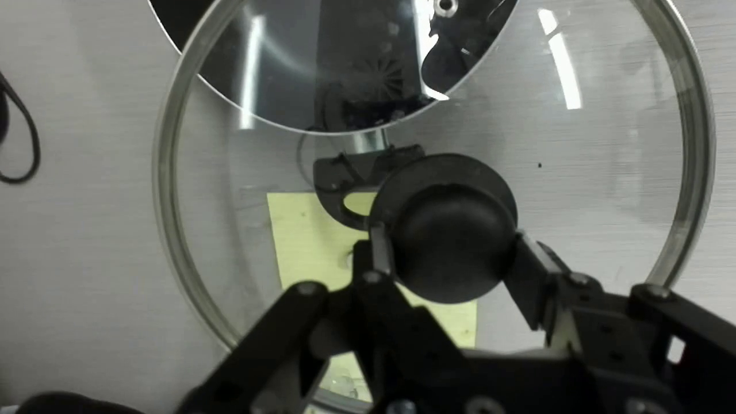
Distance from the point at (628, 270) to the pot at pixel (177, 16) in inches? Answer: approx. 17.7 inches
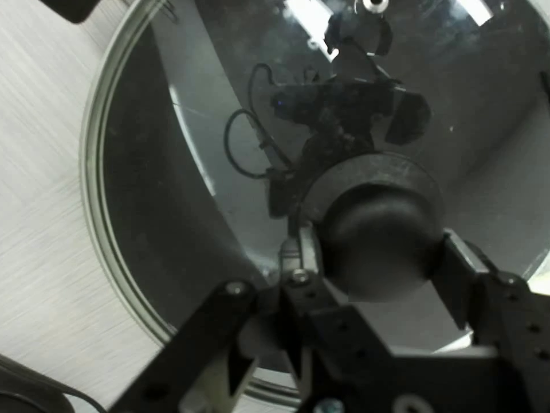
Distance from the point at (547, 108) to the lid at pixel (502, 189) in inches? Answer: approx. 1.6 inches
